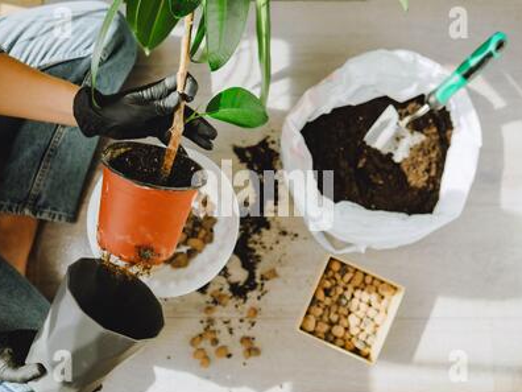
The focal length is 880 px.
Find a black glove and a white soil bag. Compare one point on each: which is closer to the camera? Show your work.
Black glove: pixel (141, 112), depth ~ 114.5 cm
White soil bag: pixel (363, 90), depth ~ 133.0 cm
Compare the depths: 114.5 < 133.0
Closer to the camera: black glove
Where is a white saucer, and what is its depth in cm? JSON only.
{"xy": [207, 258], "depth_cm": 129.1}
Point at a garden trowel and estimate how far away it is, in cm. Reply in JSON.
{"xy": [436, 99], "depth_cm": 124.4}
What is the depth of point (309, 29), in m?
1.43
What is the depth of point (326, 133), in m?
1.33
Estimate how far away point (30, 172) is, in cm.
129.5
